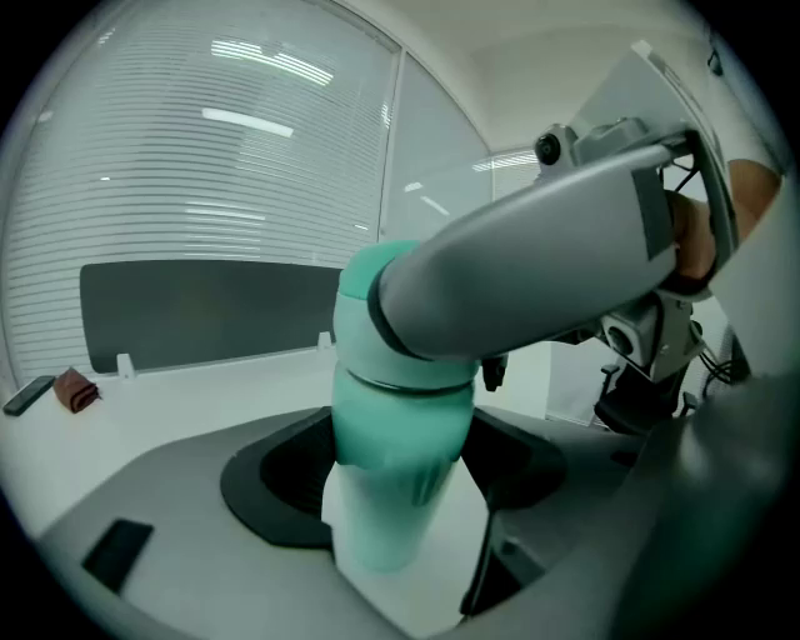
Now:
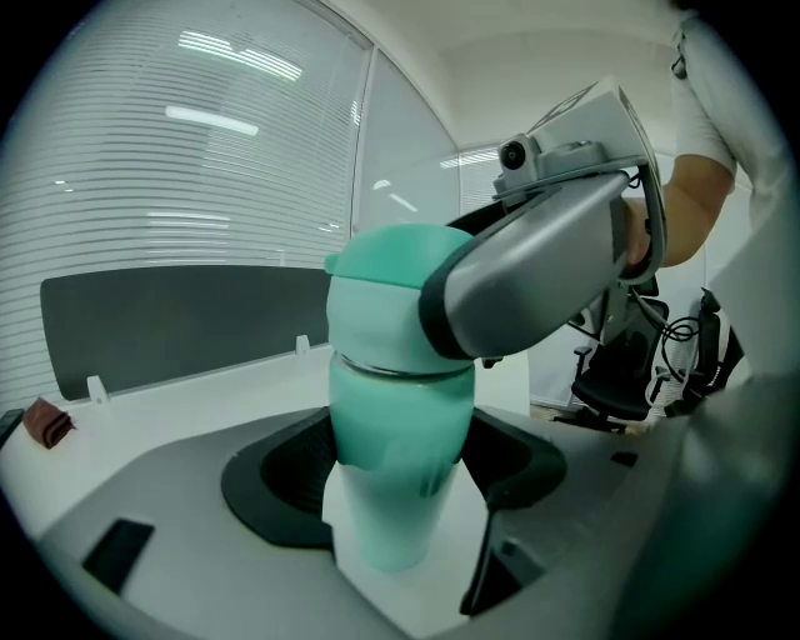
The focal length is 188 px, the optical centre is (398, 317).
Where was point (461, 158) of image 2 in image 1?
[495, 161]
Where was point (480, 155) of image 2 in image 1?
[517, 157]
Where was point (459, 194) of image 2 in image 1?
[491, 197]
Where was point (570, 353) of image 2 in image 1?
[598, 371]
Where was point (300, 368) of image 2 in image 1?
[320, 363]
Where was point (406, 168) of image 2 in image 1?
[438, 171]
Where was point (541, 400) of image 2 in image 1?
[560, 418]
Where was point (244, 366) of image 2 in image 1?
[267, 356]
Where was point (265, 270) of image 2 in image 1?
[294, 268]
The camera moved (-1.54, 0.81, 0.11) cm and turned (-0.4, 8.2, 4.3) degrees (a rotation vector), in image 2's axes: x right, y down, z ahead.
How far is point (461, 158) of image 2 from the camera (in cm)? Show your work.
Same point in image 1: (495, 161)
Lens distortion: too large to triangulate
Depth by eye ≈ 148.4 cm
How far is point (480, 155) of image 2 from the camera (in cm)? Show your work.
Same point in image 1: (517, 157)
Lens distortion: too large to triangulate
Depth by eye ≈ 138.5 cm
